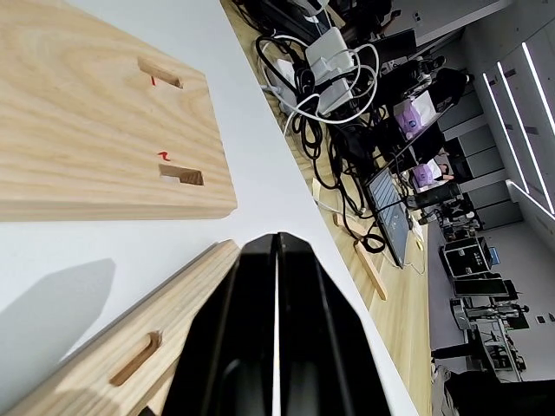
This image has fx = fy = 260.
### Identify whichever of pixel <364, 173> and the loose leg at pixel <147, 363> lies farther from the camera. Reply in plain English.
It's pixel <364, 173>.

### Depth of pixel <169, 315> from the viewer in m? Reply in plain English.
Close to 0.160 metres.

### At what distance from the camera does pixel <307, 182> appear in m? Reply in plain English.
I'd estimate 0.432 metres.

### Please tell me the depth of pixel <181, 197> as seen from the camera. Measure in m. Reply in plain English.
About 0.188 metres.

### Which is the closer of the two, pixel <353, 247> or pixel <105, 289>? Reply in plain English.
Pixel <105, 289> is in front.

